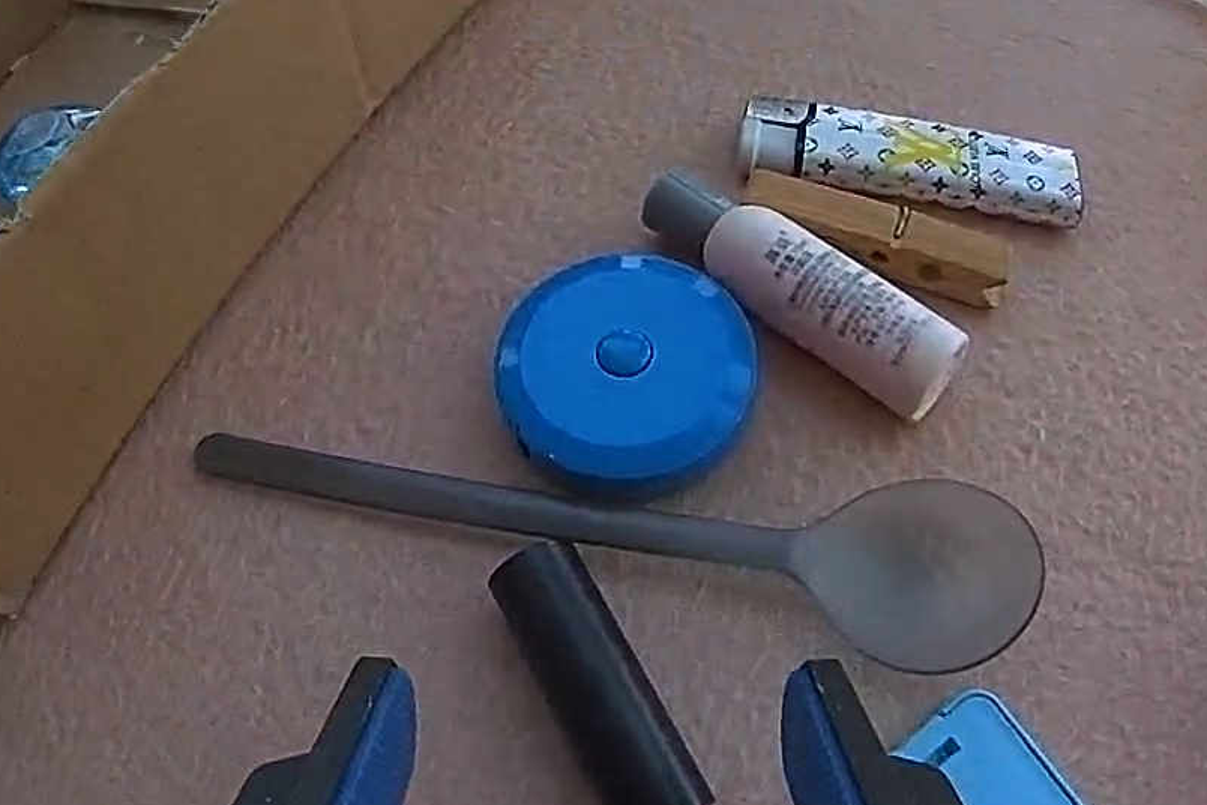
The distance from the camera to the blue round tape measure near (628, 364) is 16.9 cm.
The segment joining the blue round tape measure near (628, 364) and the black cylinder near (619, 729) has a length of 6.6 cm.
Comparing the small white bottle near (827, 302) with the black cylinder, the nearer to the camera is the black cylinder.
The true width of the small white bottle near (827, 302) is 1.9 cm.
